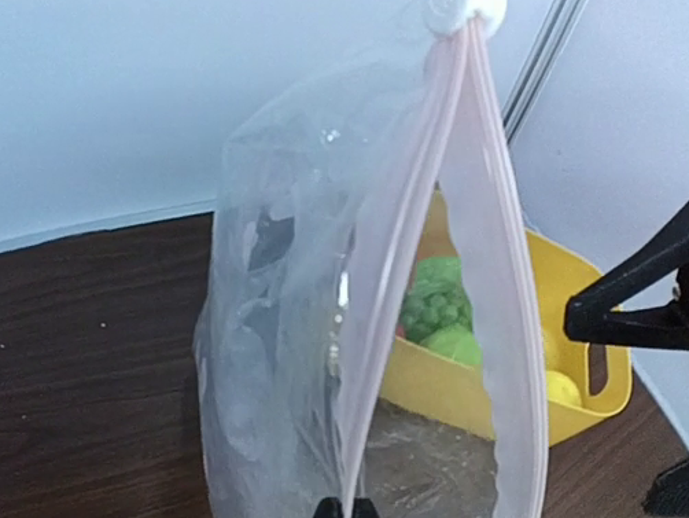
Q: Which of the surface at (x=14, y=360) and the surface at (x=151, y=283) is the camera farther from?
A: the surface at (x=151, y=283)
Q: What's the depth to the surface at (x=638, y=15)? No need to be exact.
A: 490 millimeters
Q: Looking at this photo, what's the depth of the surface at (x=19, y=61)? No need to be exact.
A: 339 millimeters
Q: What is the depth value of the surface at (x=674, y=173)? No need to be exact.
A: 502 millimeters
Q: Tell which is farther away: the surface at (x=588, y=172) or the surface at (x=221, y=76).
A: the surface at (x=588, y=172)
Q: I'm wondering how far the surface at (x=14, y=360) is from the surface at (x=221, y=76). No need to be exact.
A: 364 millimeters
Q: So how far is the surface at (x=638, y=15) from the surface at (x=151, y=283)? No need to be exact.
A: 713 millimeters
